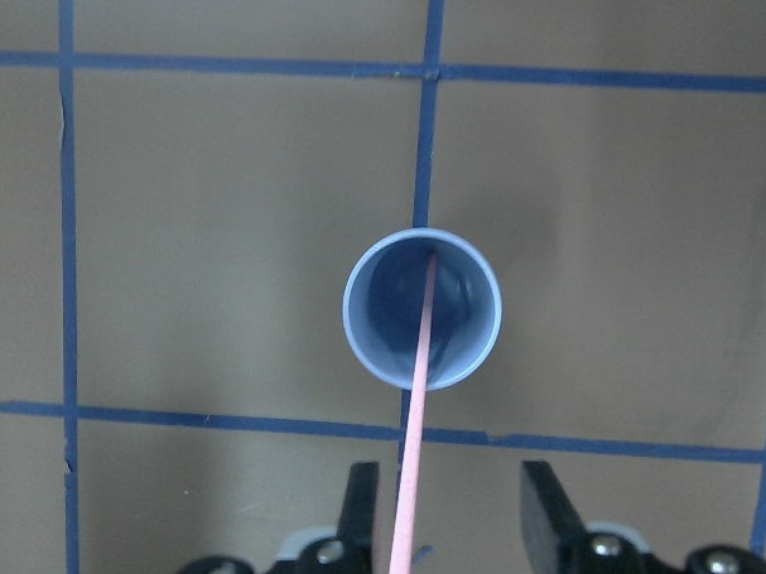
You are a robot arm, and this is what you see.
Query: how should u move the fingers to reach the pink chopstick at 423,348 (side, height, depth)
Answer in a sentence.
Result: The end effector reaches the pink chopstick at 423,348 with its fingertips after moving 3 millimetres left, 5 millimetres up and 157 millimetres forward.
